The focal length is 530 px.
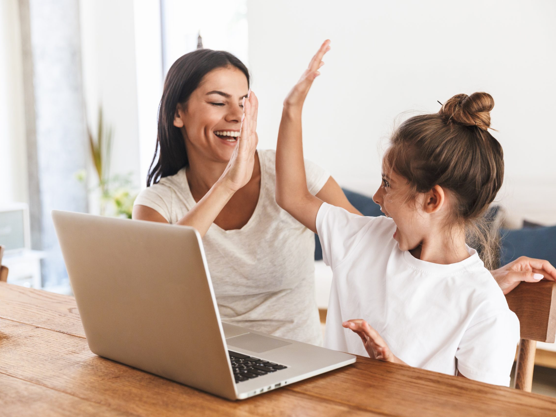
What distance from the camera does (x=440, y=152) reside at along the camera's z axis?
1.04 m

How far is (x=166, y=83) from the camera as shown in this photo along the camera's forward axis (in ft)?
4.89

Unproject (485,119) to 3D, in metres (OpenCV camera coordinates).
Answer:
(0.40, -0.17, 1.04)

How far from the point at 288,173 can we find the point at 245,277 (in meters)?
0.31

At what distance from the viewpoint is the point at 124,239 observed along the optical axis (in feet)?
2.26

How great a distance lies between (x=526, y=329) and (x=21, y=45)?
4.04m

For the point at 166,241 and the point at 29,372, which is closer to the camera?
the point at 166,241

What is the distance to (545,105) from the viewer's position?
307cm

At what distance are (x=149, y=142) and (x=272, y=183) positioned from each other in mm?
3154

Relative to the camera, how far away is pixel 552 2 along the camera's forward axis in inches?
118

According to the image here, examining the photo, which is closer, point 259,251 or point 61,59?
point 259,251

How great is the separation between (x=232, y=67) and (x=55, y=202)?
10.1ft

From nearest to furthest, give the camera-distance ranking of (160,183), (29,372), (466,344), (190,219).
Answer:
(29,372) < (466,344) < (190,219) < (160,183)

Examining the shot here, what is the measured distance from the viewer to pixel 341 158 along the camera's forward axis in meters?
3.72

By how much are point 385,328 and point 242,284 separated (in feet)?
1.55

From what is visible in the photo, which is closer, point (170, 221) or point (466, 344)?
point (466, 344)

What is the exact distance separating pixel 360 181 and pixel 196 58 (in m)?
2.26

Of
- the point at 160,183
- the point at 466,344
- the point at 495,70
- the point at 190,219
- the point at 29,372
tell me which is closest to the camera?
the point at 29,372

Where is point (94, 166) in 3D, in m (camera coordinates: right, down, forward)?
(-1.46, -0.33, 4.28)

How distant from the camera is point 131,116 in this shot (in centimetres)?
424

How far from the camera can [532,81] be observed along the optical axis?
3.09 meters

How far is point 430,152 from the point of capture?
3.45 feet

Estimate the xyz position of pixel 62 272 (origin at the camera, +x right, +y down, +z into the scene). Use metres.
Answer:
(-1.70, 0.51, 4.21)
